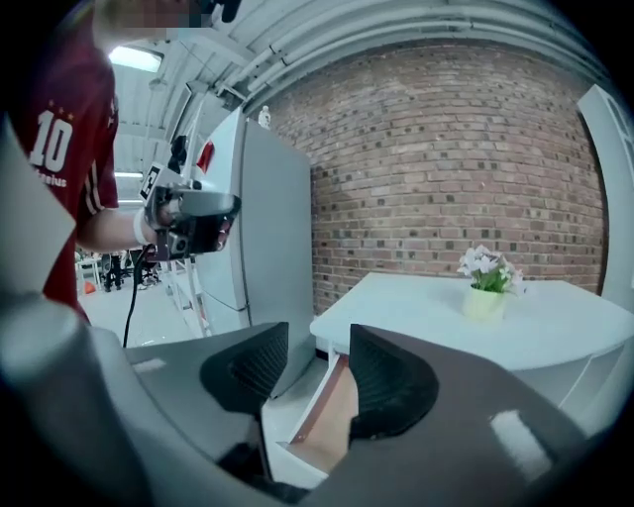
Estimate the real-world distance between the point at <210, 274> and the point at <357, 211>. 32.9 in
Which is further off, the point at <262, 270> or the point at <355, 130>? the point at <355, 130>
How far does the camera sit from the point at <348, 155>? 32.4 in
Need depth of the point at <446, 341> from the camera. 8.7 in
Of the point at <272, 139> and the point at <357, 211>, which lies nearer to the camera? the point at <272, 139>
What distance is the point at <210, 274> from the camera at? 23.8 in
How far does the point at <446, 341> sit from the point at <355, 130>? 43.0 in
